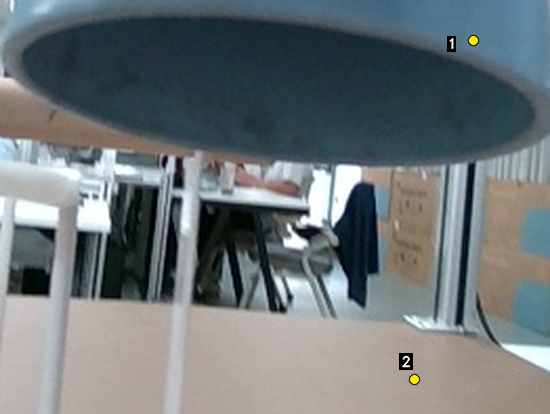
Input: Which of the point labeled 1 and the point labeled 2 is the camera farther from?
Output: The point labeled 2.
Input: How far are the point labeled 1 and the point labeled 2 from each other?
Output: 62.0cm.
